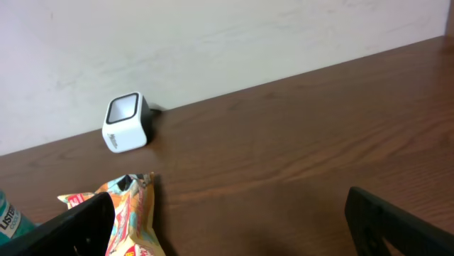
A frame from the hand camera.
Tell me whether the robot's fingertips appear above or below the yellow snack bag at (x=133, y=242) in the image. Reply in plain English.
The robot's fingertips appear above the yellow snack bag at (x=133, y=242) in the image.
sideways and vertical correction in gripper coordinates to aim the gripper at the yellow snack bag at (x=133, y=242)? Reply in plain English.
Go 8.9 cm left and 12.1 cm down.
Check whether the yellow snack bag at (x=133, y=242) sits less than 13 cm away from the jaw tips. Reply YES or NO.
NO
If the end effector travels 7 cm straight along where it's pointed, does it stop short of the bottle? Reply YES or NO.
YES
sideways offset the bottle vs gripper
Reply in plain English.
Should be 25.3 cm left.
